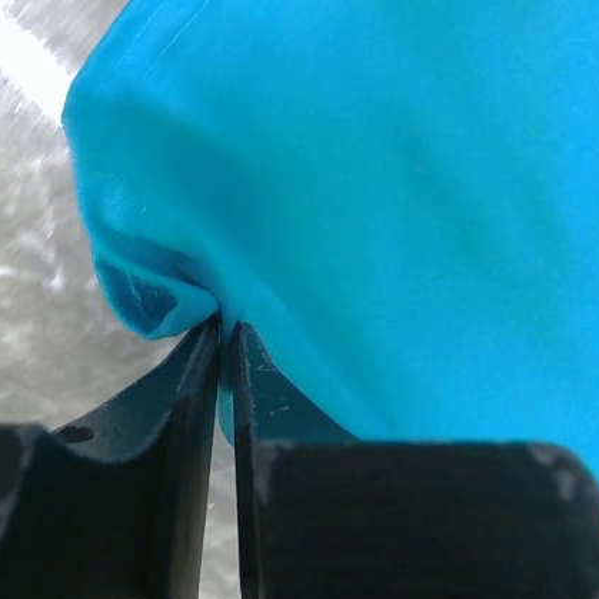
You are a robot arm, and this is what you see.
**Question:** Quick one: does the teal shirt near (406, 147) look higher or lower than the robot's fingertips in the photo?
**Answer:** Higher

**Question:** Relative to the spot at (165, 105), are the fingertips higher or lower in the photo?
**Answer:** Lower

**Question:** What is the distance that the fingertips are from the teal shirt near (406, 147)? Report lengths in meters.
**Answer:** Roughly 0.088 meters

